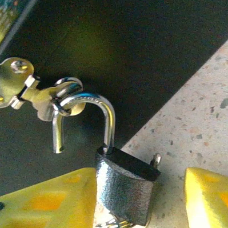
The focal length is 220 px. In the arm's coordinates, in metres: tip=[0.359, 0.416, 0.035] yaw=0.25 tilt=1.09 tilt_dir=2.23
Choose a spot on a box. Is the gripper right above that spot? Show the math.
Box: at (142, 25)
Going straight down, the gripper lands at: (143, 179)
Offset right in the image ≈ 0.019 m
Offset up in the image ≈ 0.056 m
Image right, in the arm's axes = (cos(yaw), sin(yaw)) = (cos(0.25), sin(0.25)) = (0.969, 0.247)
Image up, in the arm's axes = (-sin(yaw), cos(yaw)) = (-0.247, 0.969)
Move = offset right * image right + offset up * image up = 0.019 * (0.969, 0.247) + 0.056 * (-0.247, 0.969) = (0.005, 0.059) m
New position = tip + move = (0.359, 0.416) + (0.005, 0.059) = (0.364, 0.475) m
Distance to move = sqrt(0.005^2 + 0.059^2) = 0.059 m
Lined up (within 0.02 m)? 0.059 >= 0.02, so no
